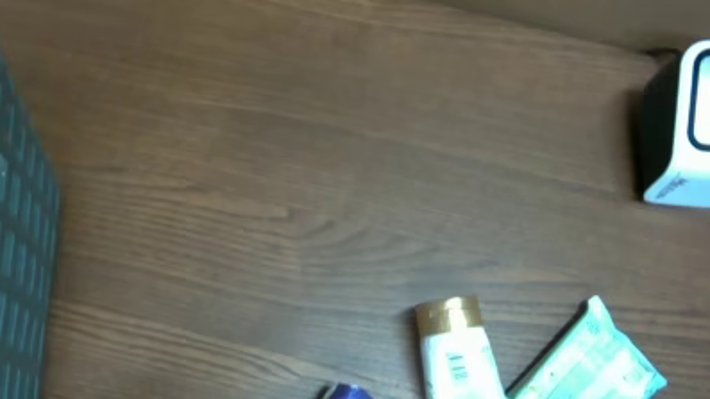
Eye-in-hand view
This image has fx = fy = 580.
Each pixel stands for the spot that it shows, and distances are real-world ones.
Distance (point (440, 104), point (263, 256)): 0.224 meters
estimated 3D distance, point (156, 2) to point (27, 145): 0.263 meters
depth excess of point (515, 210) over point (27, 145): 0.177 meters
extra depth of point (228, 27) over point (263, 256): 0.084 meters
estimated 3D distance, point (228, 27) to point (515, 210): 0.321 meters
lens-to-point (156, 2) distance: 0.567 meters
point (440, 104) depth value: 0.566 meters
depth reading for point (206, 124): 0.523 meters
